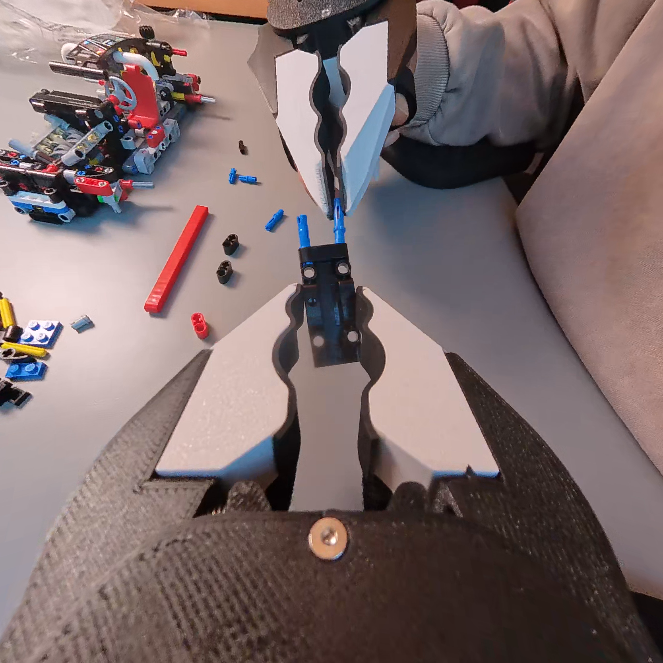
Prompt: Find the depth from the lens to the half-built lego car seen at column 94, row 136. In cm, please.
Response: Roughly 23.9 cm from the viewpoint.

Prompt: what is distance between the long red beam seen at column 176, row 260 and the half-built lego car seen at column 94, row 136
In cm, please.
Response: Just about 12.5 cm.

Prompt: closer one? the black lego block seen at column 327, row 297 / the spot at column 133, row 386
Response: The black lego block seen at column 327, row 297 sits closer.

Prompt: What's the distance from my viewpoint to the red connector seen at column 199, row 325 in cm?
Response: It's roughly 19.9 cm from the lens.

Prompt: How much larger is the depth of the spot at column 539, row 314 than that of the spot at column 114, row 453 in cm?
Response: The spot at column 539, row 314 is 17.2 cm farther back.

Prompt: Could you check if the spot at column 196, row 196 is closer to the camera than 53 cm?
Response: Yes

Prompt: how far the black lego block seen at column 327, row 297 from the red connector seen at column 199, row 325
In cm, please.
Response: Around 9.8 cm.

